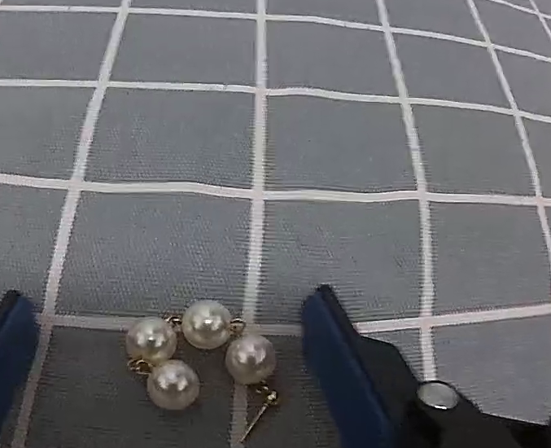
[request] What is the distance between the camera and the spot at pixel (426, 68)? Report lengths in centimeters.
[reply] 17.4
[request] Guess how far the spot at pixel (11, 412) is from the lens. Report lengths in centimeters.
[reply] 9.6
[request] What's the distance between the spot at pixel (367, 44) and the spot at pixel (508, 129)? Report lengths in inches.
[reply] 2.4
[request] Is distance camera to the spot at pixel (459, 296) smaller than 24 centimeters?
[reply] Yes.
